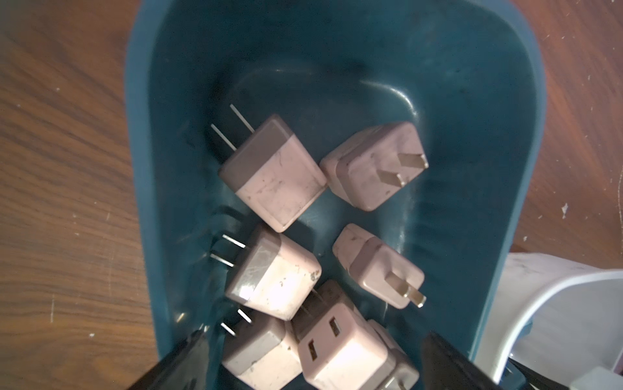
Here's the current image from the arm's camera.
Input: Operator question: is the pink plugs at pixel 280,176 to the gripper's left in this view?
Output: Yes.
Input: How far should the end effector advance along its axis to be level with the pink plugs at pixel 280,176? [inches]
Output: Around 1.6 in.
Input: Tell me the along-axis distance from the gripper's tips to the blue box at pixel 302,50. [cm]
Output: Around 6.9 cm.
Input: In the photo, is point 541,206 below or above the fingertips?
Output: Above.
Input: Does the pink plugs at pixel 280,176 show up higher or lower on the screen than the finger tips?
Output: Higher.
